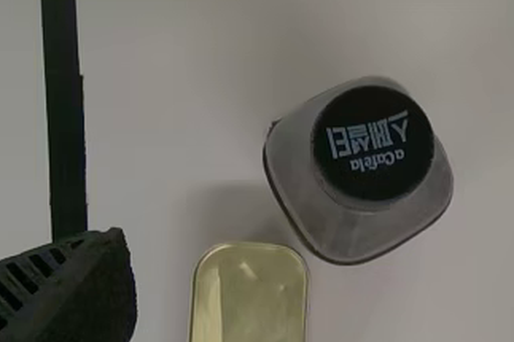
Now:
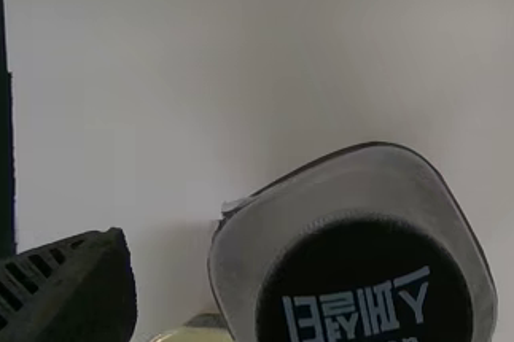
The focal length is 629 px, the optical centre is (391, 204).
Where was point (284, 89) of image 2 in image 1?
[290, 82]
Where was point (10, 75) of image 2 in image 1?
[81, 77]
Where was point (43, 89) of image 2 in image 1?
[107, 87]
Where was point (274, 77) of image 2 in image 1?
[282, 72]
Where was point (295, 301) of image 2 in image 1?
[333, 130]
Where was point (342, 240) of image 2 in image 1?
[358, 97]
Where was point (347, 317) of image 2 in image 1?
[363, 138]
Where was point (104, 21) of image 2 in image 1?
[152, 36]
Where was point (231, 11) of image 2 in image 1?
[248, 26]
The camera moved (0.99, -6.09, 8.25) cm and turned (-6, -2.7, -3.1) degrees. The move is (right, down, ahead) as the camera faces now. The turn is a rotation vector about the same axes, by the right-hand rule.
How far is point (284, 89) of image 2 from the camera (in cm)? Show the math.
Same point in image 1: (290, 82)
Lens distortion: small
Corrected for the turn = (290, 82) rotated by (6, 2.7, 3.1) degrees = (327, 8)
Parallax in y = 8 − 89 = -81 px
Pixels from centre = 8 − 204 = -196 px
Depth = (focal length × move down − pixels from centre × move ahead) ÷ parallax = (629 × (-6.09) − (-196) × 8.25) ÷ (-81) = (-3830.61 − (-1617)) ÷ (-81) = -2213.61 ÷ (-81) = 27.3 cm
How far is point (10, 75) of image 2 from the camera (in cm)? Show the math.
Same point in image 1: (81, 77)
Lens distortion: small
Corrected for the turn = (81, 77) rotated by (6, 2.7, 3.1) degrees = (118, -6)
Parallax in x = 118 − 10 = 108 px
Pixels from centre = 118 − 391 = -273 px
Depth = (focal length × move right − pixels from centre × move ahead) ÷ parallax = (629 × 0.99 − (-273) × 8.25) ÷ 108 = (622.71 − (-2252.25)) ÷ 108 = 2874.96 ÷ 108 = 26.6 cm
